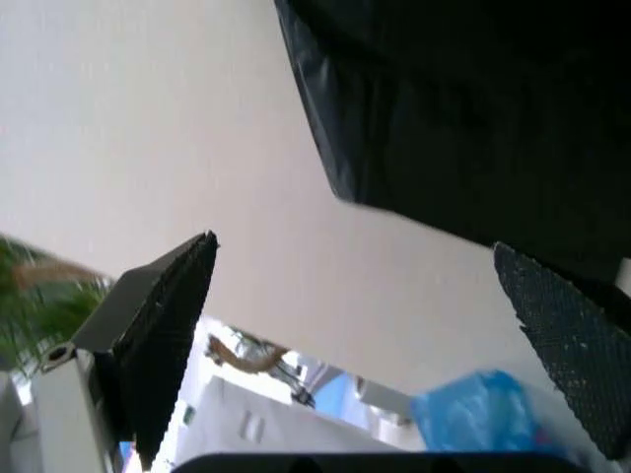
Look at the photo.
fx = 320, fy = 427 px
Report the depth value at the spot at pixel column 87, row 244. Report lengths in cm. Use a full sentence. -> The camera is 65.3 centimeters from the spot at pixel column 87, row 244.
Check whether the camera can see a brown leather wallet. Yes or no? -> No.
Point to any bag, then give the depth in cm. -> column 474, row 117, 25.1 centimeters
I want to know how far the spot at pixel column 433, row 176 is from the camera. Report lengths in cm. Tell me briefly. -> Close to 27.6 centimeters.
